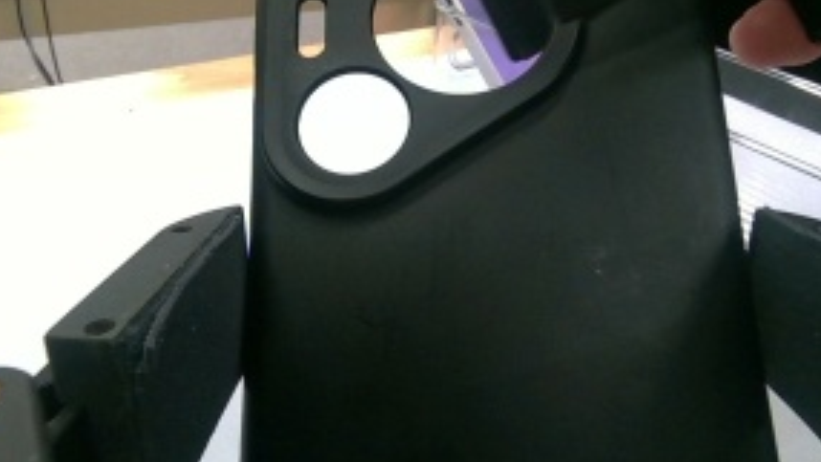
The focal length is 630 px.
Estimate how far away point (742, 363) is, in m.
0.084
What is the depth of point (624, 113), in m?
0.092
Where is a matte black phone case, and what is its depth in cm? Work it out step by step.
Pixel: (509, 408)
Opposite edges: (254, 236), (739, 236)
Apparent span = 739 - 254 = 485 px
Real span ≈ 6.9 cm
Depth = focal length × real span / apparent span = 630 × 6.9 / 485 = 9.0 cm
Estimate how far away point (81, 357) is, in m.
0.062
